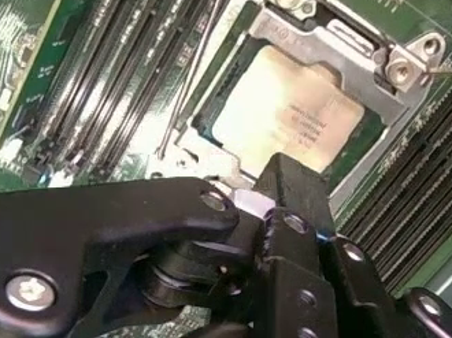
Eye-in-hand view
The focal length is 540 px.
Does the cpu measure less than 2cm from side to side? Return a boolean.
False
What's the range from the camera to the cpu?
19.0cm
